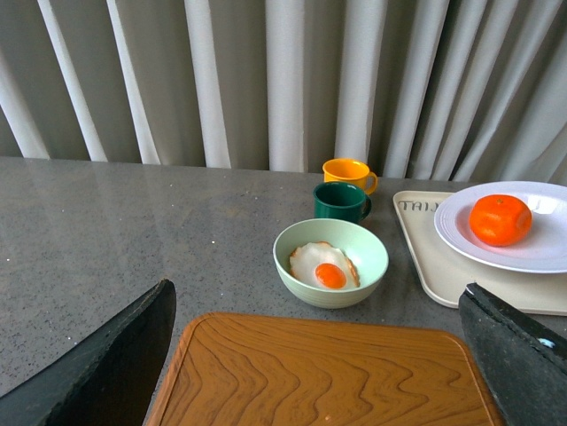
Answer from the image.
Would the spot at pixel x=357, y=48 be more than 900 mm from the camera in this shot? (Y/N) N.
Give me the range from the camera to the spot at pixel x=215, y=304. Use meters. 0.406
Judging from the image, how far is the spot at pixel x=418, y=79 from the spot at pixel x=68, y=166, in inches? 27.1
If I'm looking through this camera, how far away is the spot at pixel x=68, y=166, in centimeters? 71.8
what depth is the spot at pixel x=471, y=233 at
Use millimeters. 510
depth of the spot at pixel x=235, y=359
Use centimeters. 33.2
